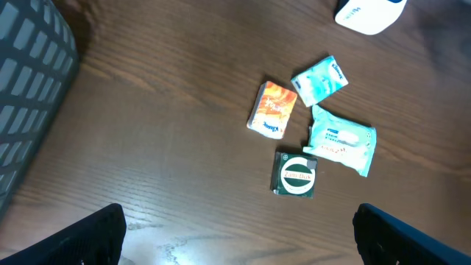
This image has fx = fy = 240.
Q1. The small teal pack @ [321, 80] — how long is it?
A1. 0.077 m.

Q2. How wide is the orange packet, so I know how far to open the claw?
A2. 0.055 m.

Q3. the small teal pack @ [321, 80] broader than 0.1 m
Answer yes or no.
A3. No.

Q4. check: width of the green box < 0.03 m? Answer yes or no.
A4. No.

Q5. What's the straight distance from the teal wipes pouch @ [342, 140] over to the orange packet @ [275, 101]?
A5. 0.122 m.

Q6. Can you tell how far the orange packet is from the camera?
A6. 0.351 m.

